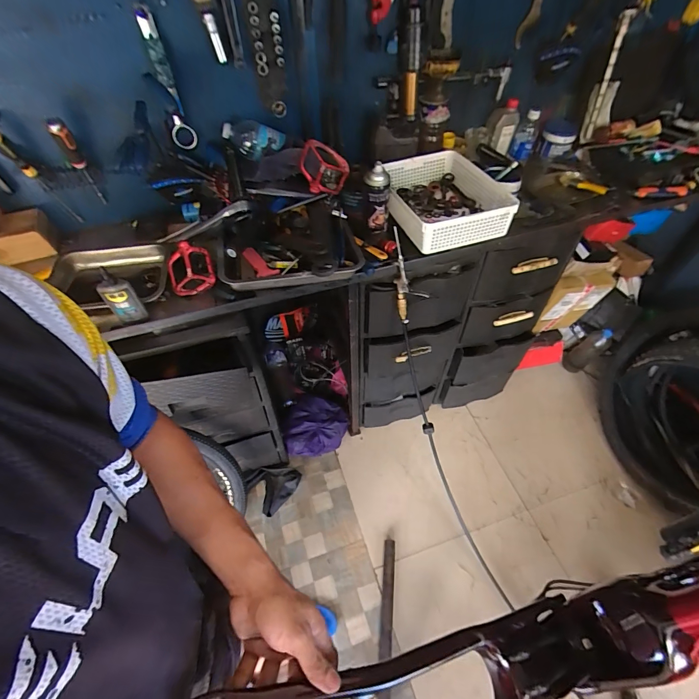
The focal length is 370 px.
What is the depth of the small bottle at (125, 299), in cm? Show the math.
Endpoints: (101, 268), (140, 321)
Real span ≈ 13.0 cm
Span in the image = √((140 − 101)² + (321 − 268)²) = 66 px
Depth = focal length × real span / span in the image = 370 × 13.0 / 66 = 72.9 cm
